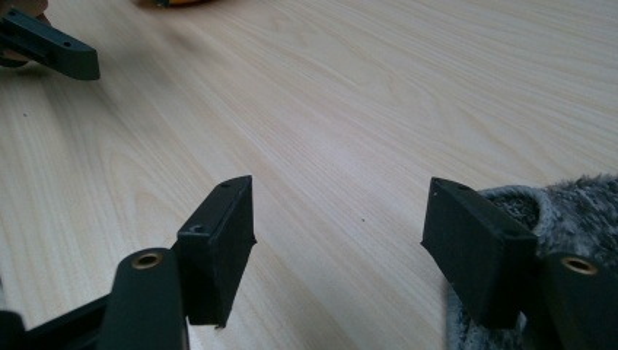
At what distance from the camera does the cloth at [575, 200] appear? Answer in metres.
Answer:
0.12 meters
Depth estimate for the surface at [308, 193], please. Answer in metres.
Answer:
0.17 meters
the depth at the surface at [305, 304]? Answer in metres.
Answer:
0.13 meters
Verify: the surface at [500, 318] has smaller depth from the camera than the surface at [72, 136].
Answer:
yes
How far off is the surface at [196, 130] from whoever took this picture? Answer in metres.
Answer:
0.21 meters
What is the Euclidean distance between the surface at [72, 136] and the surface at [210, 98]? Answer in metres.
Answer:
0.09 meters
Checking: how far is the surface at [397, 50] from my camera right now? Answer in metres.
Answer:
0.25 meters
